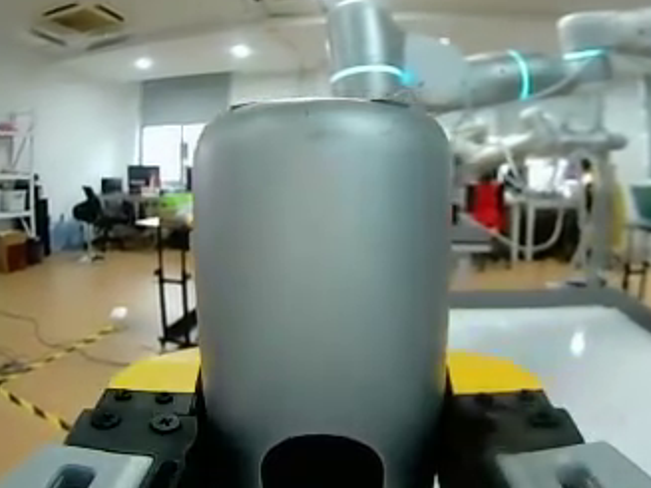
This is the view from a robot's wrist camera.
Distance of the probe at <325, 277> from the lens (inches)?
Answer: 2.8 inches
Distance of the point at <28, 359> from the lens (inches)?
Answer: 72.3 inches
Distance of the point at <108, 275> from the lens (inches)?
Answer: 150.4 inches
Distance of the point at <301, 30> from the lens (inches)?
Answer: 156.2 inches
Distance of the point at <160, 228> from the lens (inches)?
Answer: 87.8 inches
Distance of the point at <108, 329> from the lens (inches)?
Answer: 97.5 inches
